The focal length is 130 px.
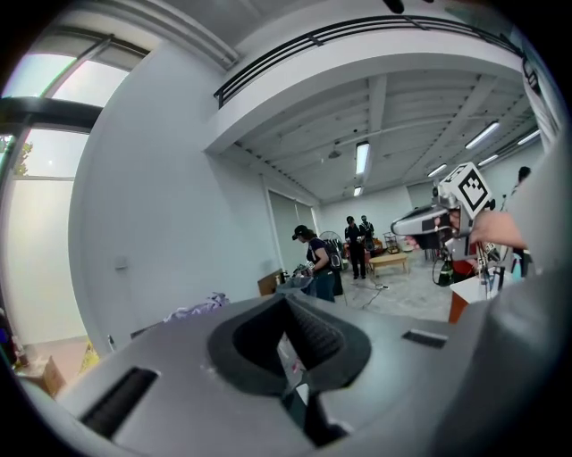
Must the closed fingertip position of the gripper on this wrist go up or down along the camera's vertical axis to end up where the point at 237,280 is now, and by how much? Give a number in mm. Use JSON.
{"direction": "down", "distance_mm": 519}

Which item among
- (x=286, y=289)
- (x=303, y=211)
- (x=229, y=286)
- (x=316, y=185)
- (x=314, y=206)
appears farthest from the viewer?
(x=314, y=206)

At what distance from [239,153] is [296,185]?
192.1 centimetres

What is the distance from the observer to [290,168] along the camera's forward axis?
262.5 centimetres

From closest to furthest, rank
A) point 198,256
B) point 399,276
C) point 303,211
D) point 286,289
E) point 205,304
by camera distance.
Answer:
point 205,304 → point 198,256 → point 286,289 → point 399,276 → point 303,211

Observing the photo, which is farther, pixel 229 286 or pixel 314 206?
pixel 314 206

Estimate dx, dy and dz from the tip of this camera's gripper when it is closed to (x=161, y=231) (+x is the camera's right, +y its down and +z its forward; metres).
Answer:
(-0.939, -0.028, 0.693)

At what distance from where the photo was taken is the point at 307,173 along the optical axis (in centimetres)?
298.6

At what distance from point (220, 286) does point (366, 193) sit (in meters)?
5.411

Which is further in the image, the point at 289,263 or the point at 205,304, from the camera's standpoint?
the point at 289,263

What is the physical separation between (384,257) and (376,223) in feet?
6.403

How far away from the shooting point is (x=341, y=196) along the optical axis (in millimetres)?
4814

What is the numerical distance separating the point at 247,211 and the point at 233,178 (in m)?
0.471

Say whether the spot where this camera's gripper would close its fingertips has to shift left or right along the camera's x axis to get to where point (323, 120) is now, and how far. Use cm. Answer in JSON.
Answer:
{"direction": "right", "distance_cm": 48.5}

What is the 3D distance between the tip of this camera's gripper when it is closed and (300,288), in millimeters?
1717

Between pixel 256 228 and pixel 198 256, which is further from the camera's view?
pixel 256 228

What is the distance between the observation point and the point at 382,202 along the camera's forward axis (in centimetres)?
440.1

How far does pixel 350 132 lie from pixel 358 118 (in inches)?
12.09

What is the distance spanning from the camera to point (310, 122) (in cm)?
147.4

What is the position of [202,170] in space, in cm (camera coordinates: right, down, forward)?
(-86.7, -61.2, 122.1)

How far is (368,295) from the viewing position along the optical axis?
7.307 feet

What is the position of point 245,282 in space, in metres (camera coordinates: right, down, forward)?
(-0.461, 0.630, 1.463)

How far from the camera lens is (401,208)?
13.654ft

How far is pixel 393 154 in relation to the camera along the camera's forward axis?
2431 mm

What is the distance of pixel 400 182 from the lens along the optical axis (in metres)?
4.092

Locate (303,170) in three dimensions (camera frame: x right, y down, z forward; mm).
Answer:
(396, -1273, 2789)

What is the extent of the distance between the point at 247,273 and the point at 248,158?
1616mm
